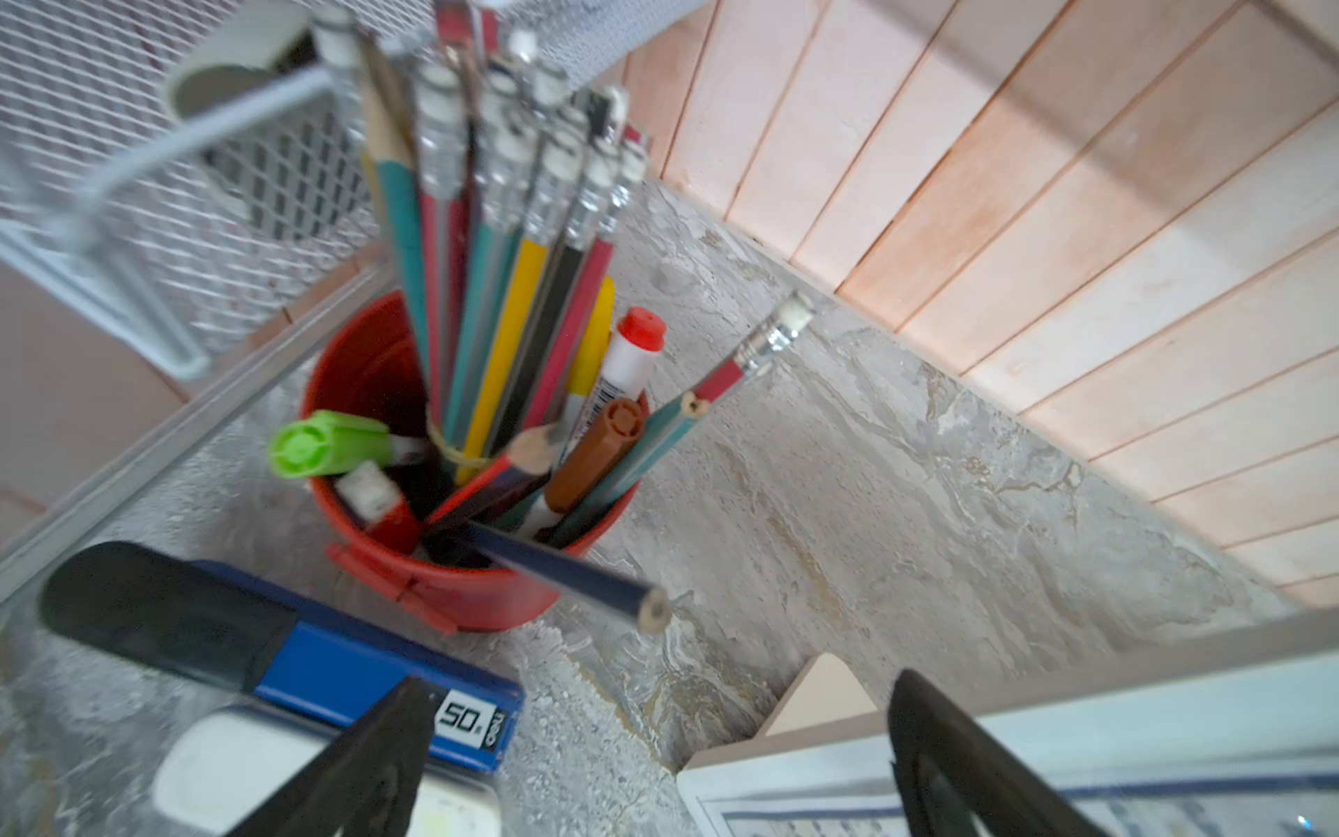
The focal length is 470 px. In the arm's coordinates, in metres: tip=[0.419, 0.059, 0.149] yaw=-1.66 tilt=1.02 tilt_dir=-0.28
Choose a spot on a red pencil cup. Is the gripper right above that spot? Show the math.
Red pencil cup: at (451, 579)
Where the gripper would land: (567, 707)
Gap right in the picture ~ -0.045 m
Gap up in the picture ~ 0.024 m
Picture right, in the arm's axes = (cos(yaw), sin(yaw)) = (cos(-1.66), sin(-1.66)) = (-0.089, -0.996)
Picture up, in the arm's axes = (-sin(yaw), cos(yaw)) = (0.996, -0.089)
Move = gap right * picture right + gap up * picture up = -0.045 * (-0.089, -0.996) + 0.024 * (0.996, -0.089) = (0.028, 0.043) m
New position = tip + move = (0.419, 0.059) + (0.028, 0.043) = (0.447, 0.102) m
Length of the move = sqrt(0.028**2 + 0.043**2) = 0.051 m
Lined up (within 0.02 m)? 0.051 >= 0.02, so no
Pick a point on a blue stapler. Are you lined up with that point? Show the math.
Blue stapler: at (325, 651)
Where the gripper would land: (567, 707)
Gap right in the picture ~ -0.088 m
Gap up in the picture ~ 0.014 m
Picture right, in the arm's axes = (cos(yaw), sin(yaw)) = (cos(-1.66), sin(-1.66)) = (-0.089, -0.996)
Picture up, in the arm's axes = (-sin(yaw), cos(yaw)) = (0.996, -0.089)
Move = gap right * picture right + gap up * picture up = -0.088 * (-0.089, -0.996) + 0.014 * (0.996, -0.089) = (0.022, 0.086) m
New position = tip + move = (0.419, 0.059) + (0.022, 0.086) = (0.441, 0.145) m
Length of the move = sqrt(0.022**2 + 0.086**2) = 0.089 m
Lined up (within 0.02 m)? 0.089 >= 0.02, so no
